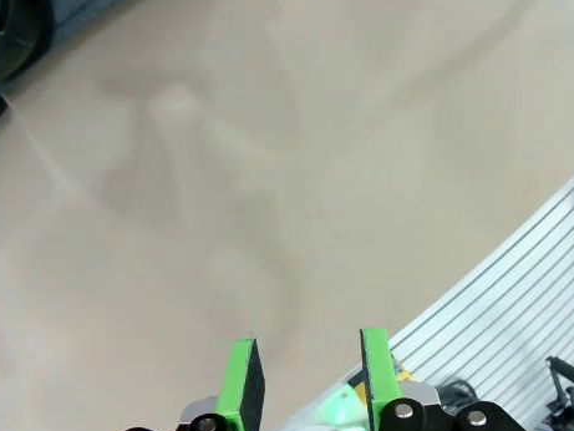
### What's the length of the vector from the surface at (146, 100) to the surface at (19, 212)?
5.4 inches

### Is the surface at (15, 253) further away from the camera than the surface at (421, 142)?
no

### The surface at (357, 320) is how far from the camera?
16.4 inches

### Range to the surface at (148, 171)?
13.5 inches

